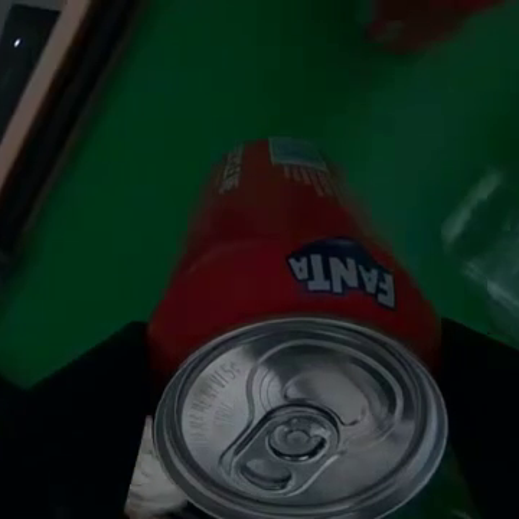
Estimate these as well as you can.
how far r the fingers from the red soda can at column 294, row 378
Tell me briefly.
Around 26 mm, I'd say.
